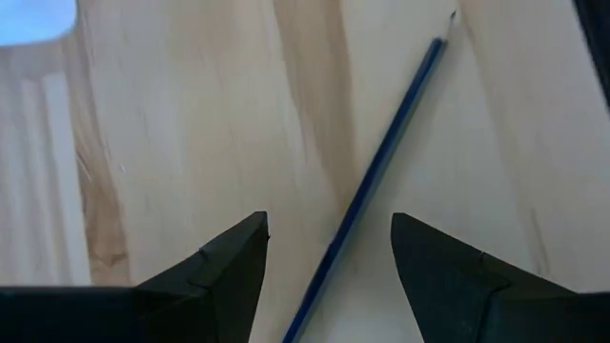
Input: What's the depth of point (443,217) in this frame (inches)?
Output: The depth is 5 in.
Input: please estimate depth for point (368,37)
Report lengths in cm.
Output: It's 14 cm away.
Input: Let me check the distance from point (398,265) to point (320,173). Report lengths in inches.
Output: I get 2 in.
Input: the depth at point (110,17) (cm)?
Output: I'd say 14 cm.
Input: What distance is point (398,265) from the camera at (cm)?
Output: About 10 cm from the camera.
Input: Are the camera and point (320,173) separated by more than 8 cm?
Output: yes
